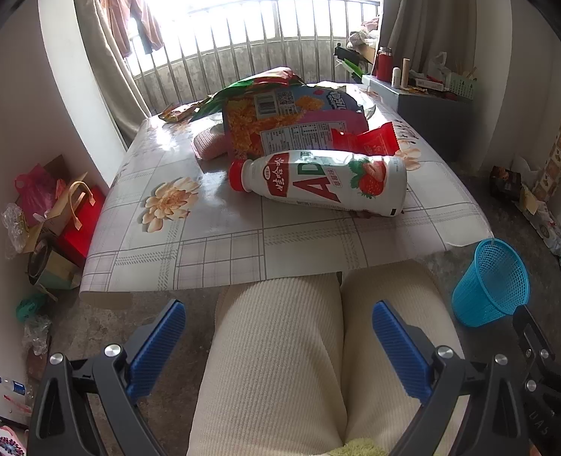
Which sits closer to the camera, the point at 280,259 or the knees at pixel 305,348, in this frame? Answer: The knees at pixel 305,348
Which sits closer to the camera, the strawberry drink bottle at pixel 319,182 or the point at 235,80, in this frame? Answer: The strawberry drink bottle at pixel 319,182
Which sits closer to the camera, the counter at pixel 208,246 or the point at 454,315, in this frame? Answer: The counter at pixel 208,246
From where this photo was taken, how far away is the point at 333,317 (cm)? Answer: 16.3 centimetres
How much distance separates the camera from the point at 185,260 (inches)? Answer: 7.0 inches
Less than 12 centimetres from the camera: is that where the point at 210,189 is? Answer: No
